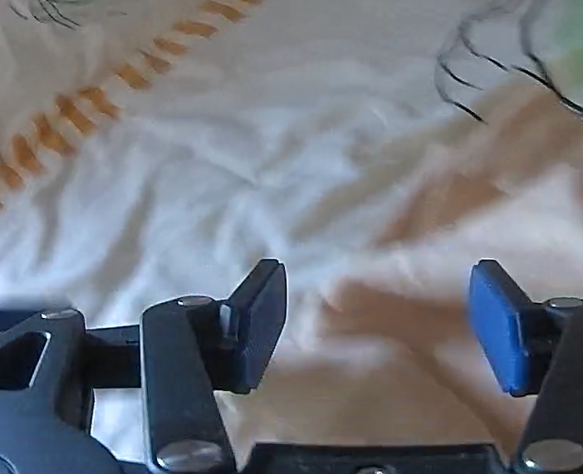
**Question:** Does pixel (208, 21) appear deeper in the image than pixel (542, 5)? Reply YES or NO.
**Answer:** YES.

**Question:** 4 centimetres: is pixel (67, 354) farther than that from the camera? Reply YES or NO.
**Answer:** YES.

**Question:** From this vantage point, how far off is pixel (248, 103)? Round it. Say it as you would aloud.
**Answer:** Forty-three centimetres.

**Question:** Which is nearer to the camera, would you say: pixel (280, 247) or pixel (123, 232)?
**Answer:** Pixel (280, 247).

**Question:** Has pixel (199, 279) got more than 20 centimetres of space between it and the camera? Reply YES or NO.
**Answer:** YES.

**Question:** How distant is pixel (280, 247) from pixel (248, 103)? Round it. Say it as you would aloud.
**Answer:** Fifteen centimetres.

